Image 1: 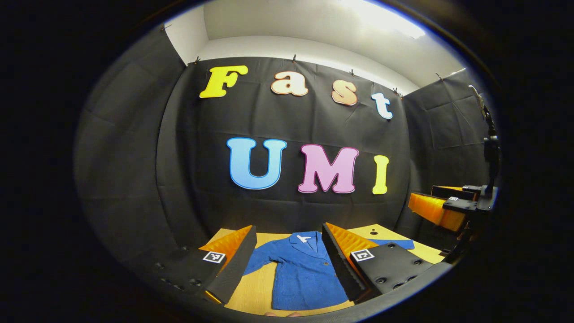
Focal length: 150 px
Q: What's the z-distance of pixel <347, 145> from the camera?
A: 84.3cm
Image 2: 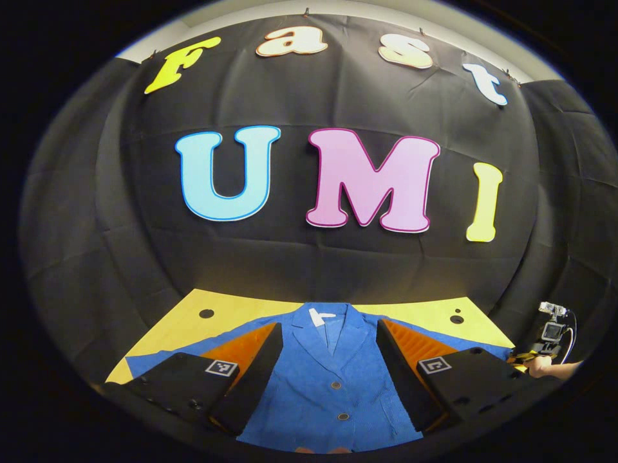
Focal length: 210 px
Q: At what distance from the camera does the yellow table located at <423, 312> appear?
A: 58.3cm
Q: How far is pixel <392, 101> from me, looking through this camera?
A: 44.6cm
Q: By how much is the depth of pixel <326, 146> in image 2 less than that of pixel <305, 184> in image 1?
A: 31.2cm
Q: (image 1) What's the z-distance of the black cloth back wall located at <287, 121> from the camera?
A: 81.0cm
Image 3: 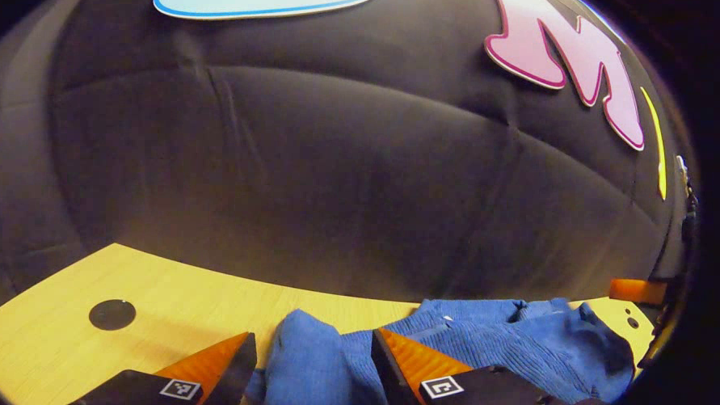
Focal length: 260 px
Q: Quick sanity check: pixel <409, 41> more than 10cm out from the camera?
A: Yes
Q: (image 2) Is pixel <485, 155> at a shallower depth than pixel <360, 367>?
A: No
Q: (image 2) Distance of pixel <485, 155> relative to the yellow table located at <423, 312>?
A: 65.7cm
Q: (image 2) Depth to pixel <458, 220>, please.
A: 53.9cm
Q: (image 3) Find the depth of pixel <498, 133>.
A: 22.0cm
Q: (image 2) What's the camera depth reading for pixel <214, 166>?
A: 56.0cm
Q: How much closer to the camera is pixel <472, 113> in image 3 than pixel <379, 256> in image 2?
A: 39.9cm
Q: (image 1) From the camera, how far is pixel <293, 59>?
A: 80.0cm
